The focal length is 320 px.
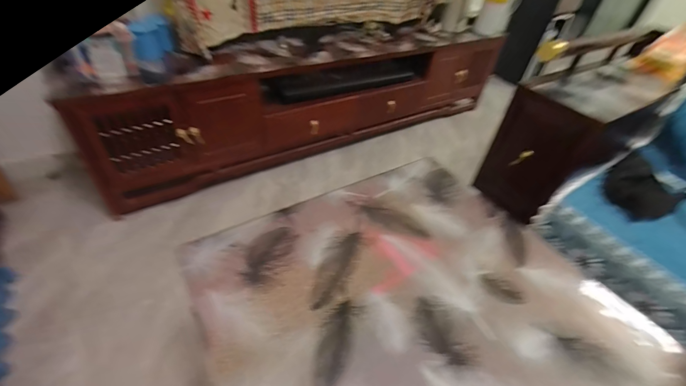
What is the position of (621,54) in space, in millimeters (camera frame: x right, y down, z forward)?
(989, -491, 1145)

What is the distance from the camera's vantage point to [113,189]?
117.8 centimetres

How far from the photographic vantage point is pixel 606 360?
0.540 meters

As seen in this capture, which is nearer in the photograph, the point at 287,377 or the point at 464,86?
the point at 287,377

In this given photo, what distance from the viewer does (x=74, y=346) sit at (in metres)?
0.897

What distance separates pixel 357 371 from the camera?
49.1 cm

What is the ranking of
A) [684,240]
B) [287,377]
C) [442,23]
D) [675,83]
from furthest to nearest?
[442,23], [675,83], [684,240], [287,377]

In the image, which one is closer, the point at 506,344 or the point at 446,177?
the point at 506,344

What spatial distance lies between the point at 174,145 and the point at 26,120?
371mm

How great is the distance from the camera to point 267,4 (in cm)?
131.6

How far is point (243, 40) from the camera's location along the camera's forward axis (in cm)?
129.5

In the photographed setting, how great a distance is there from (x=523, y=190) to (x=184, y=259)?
927 mm

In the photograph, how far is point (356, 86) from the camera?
1.535m

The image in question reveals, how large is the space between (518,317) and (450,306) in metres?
0.124

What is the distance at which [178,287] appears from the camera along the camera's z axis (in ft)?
3.419

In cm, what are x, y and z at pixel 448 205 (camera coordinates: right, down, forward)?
(25.9, 3.1, 79.3)

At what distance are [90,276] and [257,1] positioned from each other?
115.0cm

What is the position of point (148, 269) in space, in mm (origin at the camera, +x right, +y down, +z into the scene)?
(-644, 253, 1067)

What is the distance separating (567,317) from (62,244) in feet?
4.943

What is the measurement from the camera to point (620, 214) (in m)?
0.913

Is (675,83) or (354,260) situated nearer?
(354,260)

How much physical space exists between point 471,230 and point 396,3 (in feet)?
4.447

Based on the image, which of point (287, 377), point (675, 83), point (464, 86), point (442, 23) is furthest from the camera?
point (464, 86)
